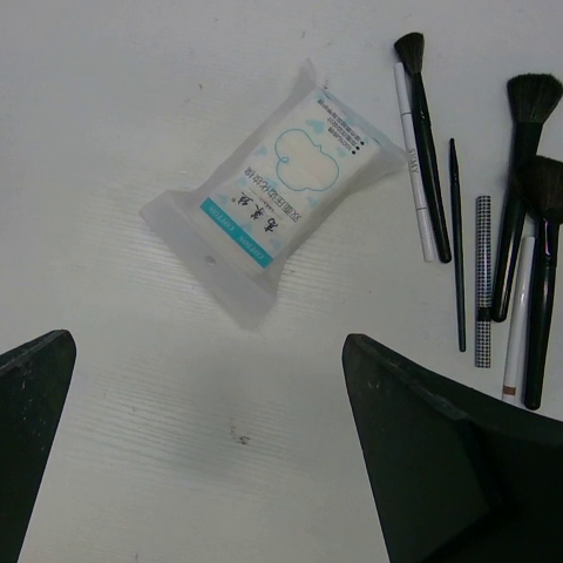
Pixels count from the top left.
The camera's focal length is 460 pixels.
The white pencil seen at (419, 192): left or right of the hand?

right

How much farther forward along the tool axis is the white pencil seen at (419, 192) than the fingertips, in cm?

19.3

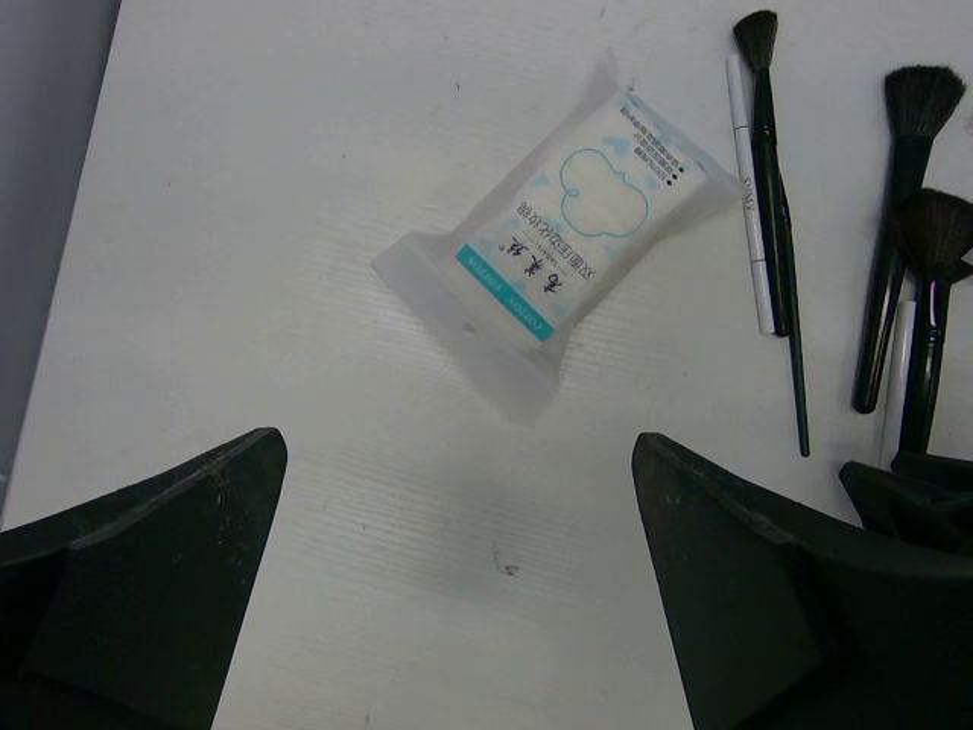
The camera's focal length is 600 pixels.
The thin black brush seen at (923, 95): left or right of the hand?

right

How much farther forward along the tool axis is the thin black brush seen at (923, 95) than the fingertips, in cm?

23.3

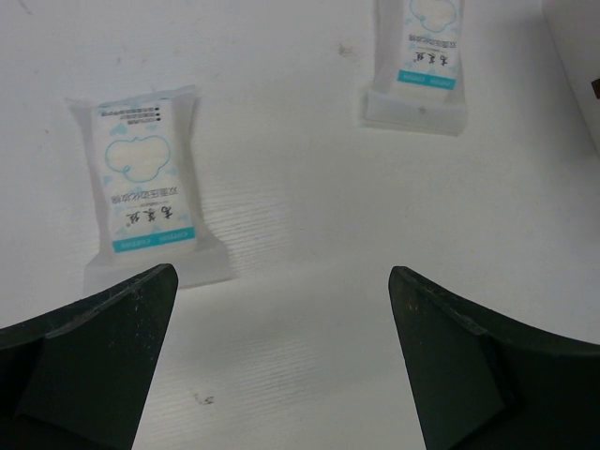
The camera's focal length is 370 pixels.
The packet seen at (415, 94): left or right of the hand?

right

How much farther forward along the tool axis is the packet seen at (415, 94) than the fingertips, in cm?

24.2

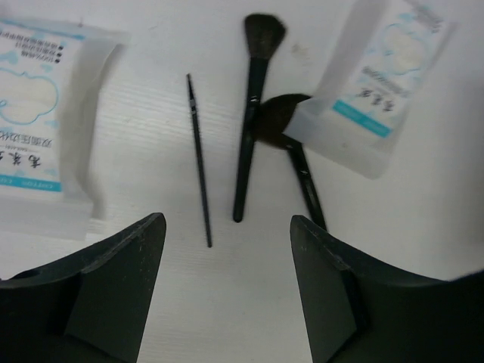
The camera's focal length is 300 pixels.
The thin black stick: left or right of the hand?

left

How much farther forward along the tool axis is the packet seen at (53, 60) than the fingertips, in cm?

12.1

